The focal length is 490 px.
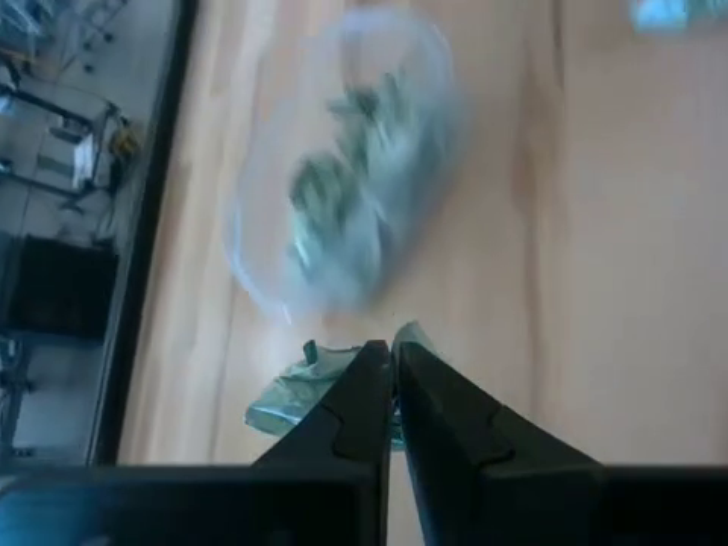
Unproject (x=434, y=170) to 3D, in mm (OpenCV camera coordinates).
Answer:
(32, -47, 225)

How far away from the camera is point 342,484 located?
3.4cm

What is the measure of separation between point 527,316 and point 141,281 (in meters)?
0.348

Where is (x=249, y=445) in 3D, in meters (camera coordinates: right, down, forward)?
(-0.068, 0.101, 0.286)

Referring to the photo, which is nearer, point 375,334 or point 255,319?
point 375,334

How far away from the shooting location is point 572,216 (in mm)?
190

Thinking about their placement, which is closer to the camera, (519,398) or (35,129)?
(519,398)

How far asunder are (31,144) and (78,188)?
0.889 m

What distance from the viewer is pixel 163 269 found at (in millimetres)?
413

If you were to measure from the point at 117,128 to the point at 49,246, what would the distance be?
96.3 centimetres

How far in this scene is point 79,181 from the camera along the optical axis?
2.898 m

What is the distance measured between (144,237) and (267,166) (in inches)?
6.45

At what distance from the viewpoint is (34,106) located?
10.503 feet

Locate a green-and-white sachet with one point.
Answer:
[301,392]

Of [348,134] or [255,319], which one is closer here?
[348,134]

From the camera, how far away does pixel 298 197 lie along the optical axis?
25.0 cm

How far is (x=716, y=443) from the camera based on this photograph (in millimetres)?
145

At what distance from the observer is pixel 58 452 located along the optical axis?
8.417 feet
